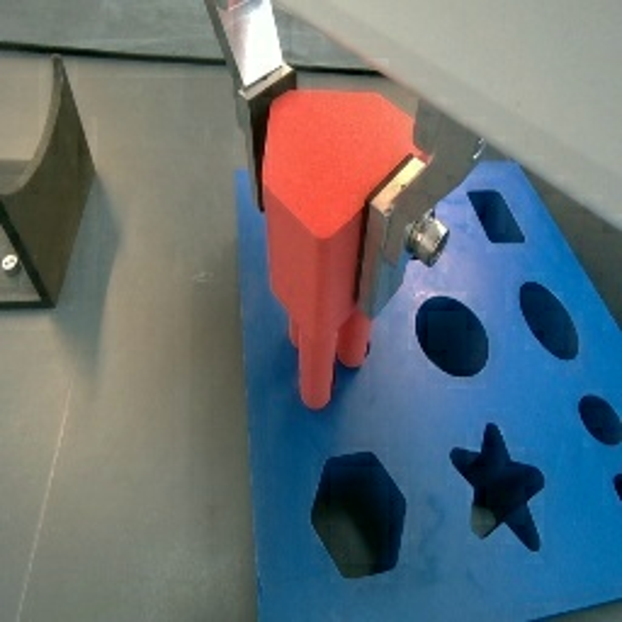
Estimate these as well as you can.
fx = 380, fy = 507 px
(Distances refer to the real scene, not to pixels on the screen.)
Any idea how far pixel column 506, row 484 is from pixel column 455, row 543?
They're about 5.4 cm apart.
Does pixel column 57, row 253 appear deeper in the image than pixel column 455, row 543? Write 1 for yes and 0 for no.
1
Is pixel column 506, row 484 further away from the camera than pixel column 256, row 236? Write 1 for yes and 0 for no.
0
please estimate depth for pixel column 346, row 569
The camera is 19.9 cm from pixel column 346, row 569.
